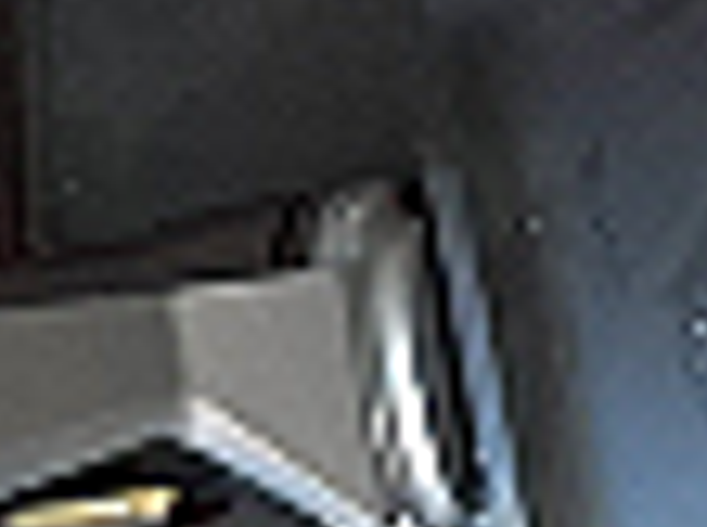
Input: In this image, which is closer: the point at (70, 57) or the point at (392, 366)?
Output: The point at (392, 366).
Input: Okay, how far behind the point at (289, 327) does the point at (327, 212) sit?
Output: 5.9 cm.
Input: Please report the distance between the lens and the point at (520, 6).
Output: 40.6 cm.
